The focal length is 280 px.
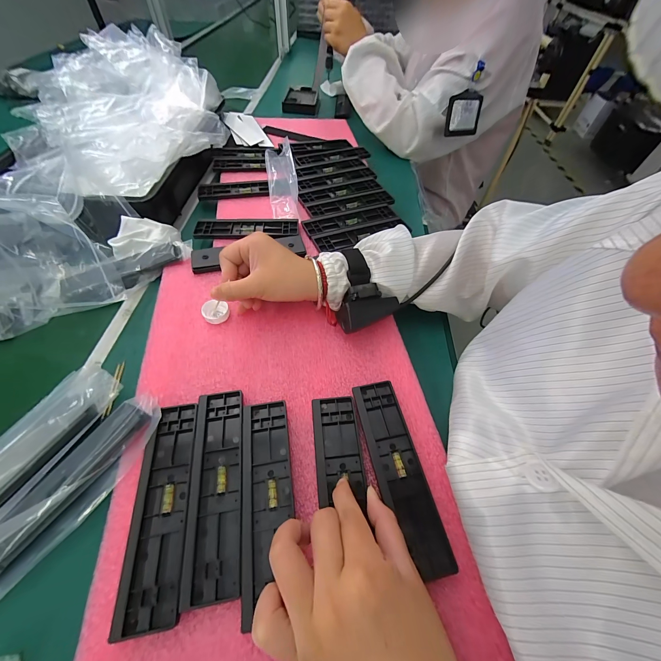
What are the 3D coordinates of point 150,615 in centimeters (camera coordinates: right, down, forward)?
(-12.4, 19.7, 19.6)

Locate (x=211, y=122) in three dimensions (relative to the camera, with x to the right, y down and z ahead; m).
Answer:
(-0.235, -0.411, 0.563)

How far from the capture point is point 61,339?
0.399 meters

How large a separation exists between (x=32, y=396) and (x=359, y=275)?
1.517 ft

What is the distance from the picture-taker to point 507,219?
1.006 feet

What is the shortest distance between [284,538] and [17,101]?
51.66 inches

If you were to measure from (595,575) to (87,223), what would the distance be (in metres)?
0.647

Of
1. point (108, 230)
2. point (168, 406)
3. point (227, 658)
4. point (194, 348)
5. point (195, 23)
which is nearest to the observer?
point (227, 658)

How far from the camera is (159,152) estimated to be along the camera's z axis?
447 millimetres

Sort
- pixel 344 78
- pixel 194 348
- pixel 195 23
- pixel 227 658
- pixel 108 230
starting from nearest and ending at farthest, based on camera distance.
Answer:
pixel 227 658 → pixel 194 348 → pixel 108 230 → pixel 344 78 → pixel 195 23

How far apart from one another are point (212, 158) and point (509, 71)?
65.4cm

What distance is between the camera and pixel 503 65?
23.04 inches

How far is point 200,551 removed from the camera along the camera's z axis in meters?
0.219

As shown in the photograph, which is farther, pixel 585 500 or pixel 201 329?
pixel 201 329

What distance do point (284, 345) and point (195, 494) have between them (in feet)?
0.542

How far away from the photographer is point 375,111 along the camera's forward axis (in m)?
0.639

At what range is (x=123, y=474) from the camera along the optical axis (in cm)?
24.8

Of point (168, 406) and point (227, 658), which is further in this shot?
point (168, 406)

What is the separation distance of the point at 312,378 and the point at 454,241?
24.5 centimetres

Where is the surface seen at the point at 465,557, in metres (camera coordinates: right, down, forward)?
(0.106, 0.178, 0.223)

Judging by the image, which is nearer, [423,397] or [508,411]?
[508,411]

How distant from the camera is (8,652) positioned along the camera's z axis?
198 mm

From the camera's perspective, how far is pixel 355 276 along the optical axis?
1.071 ft
